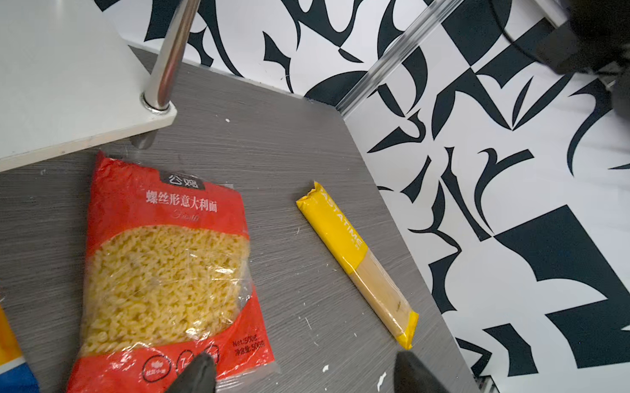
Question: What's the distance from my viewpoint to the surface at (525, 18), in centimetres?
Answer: It's roughly 60.9 cm from the lens.

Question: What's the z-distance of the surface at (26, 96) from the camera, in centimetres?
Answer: Looks like 22.6 cm.

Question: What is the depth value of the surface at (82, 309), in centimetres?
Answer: Its depth is about 23.1 cm.

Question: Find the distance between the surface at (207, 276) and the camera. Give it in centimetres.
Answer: Depth: 28.8 cm.

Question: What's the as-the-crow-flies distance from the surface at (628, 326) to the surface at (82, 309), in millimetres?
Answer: Somewhere around 811 mm.

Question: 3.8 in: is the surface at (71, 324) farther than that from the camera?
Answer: yes

